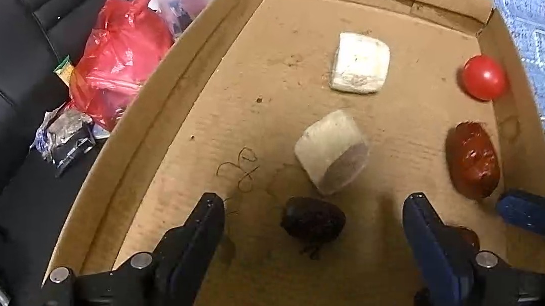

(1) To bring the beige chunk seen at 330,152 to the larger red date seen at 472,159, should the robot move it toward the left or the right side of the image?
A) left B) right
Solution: B
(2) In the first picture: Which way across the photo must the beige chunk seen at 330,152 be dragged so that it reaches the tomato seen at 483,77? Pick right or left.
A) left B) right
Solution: B
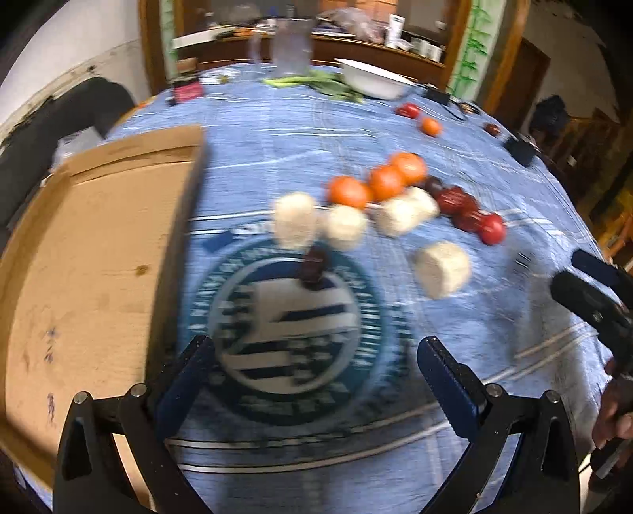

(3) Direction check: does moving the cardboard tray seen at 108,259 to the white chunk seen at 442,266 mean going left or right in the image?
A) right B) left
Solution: A
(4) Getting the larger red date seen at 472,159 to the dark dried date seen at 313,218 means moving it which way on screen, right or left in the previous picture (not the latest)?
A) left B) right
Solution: A
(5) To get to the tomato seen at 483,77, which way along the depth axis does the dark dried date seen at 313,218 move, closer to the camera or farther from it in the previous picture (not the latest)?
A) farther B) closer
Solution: A
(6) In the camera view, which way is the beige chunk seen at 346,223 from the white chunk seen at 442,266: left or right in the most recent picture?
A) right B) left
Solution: B
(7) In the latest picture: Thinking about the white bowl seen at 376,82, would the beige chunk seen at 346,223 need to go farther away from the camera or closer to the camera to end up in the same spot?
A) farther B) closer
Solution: A
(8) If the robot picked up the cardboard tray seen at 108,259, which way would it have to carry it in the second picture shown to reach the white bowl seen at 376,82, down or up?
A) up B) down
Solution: A
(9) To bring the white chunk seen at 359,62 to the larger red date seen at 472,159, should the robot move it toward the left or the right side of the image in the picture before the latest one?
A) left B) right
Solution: B
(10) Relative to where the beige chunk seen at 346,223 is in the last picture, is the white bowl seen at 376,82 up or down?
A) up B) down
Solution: A
